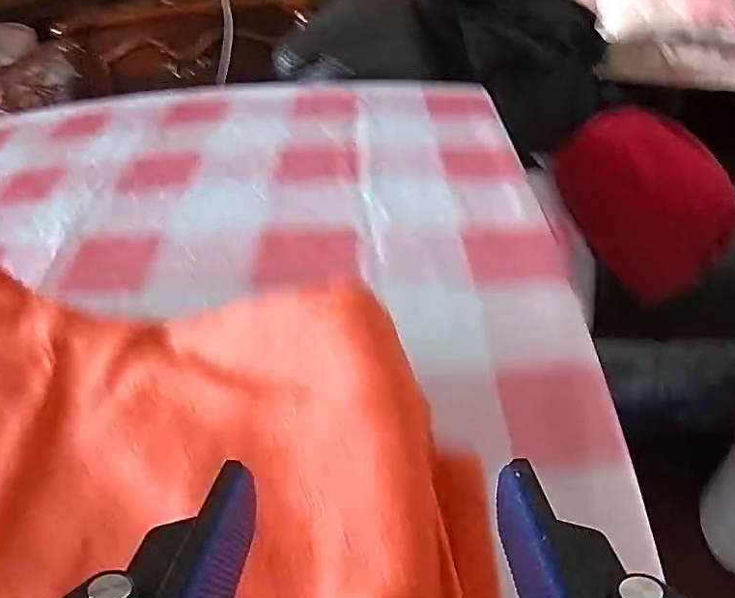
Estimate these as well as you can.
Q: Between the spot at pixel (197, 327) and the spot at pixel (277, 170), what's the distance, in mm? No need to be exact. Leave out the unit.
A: 214
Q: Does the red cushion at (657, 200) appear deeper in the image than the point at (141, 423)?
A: Yes
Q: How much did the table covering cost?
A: Can't tell from the photo
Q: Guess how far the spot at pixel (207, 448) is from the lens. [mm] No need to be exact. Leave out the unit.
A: 178
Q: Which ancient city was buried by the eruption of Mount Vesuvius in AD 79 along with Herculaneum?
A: Pompeii was buried along with Herculaneum.
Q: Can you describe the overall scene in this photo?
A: A gripper with two dark-tipped jaws hovers over a table covered in a red and white checked cloth, with a bright orange fabric lying on it. Around the table are dark fabric, a rounded red object and some brown carved-looking furniture in a cluttered room.
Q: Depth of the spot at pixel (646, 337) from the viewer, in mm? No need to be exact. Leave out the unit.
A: 738
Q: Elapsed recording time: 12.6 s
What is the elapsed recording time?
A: 12.6 seconds
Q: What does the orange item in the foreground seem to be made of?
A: Smooth, slightly shiny fabric
